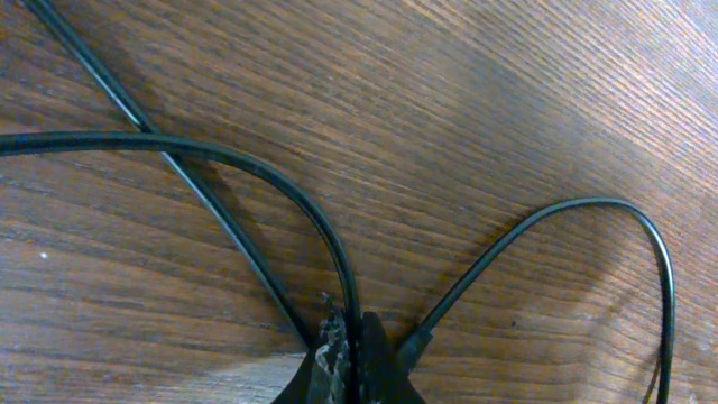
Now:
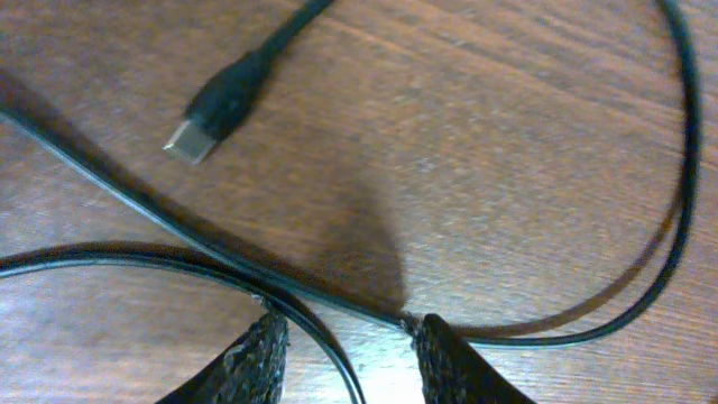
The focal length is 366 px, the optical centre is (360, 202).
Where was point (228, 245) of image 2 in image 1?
moved
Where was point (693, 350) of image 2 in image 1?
out of view
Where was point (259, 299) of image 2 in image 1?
moved
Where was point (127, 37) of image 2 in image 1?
out of view
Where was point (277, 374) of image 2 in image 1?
on the gripper
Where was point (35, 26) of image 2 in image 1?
out of view
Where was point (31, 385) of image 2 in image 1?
out of view
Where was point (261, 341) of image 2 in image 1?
on the gripper
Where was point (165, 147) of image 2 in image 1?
out of view
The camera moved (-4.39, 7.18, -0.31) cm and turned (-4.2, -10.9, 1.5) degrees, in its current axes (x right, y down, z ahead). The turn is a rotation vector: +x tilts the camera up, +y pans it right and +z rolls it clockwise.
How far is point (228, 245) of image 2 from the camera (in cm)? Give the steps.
Same point in image 1: it moved, so can't triangulate
Depth ≈ 9.3 cm
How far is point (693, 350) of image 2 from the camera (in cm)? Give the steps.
Same point in image 1: out of view, so can't triangulate
Depth ≈ 13.7 cm
